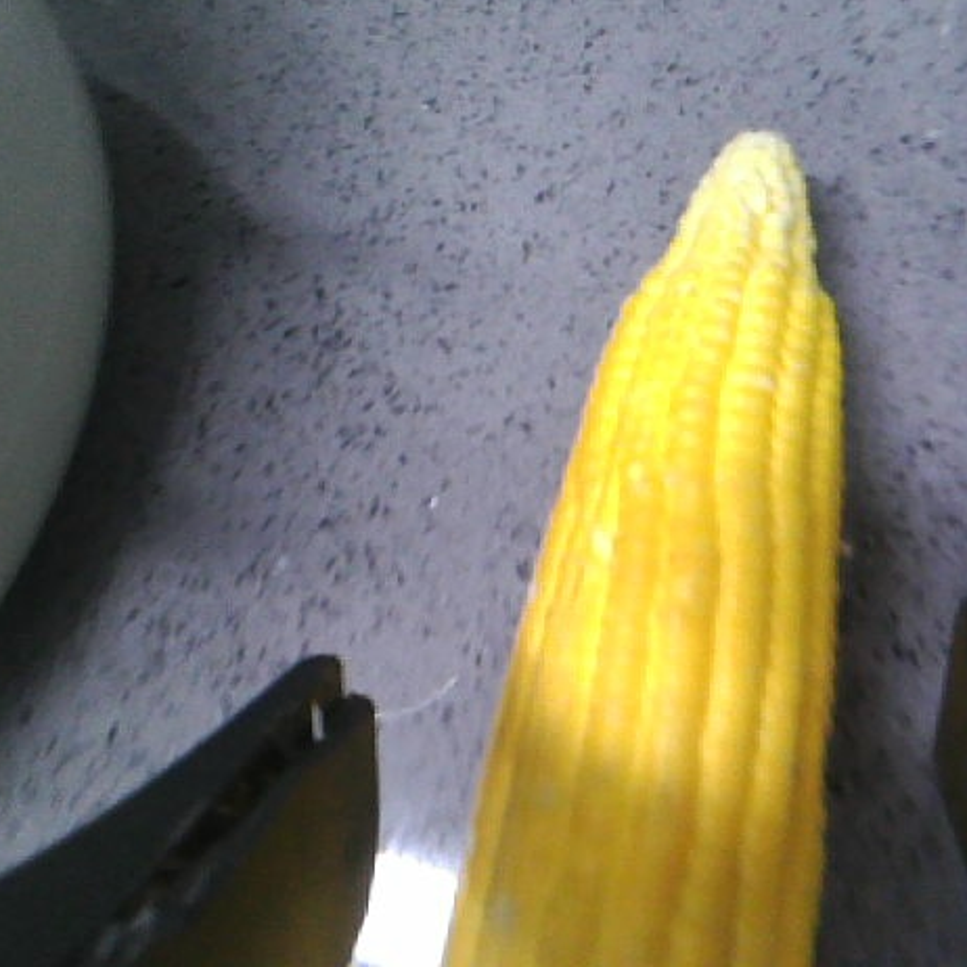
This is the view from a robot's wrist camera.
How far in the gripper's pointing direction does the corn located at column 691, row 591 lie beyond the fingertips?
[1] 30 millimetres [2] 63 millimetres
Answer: 1
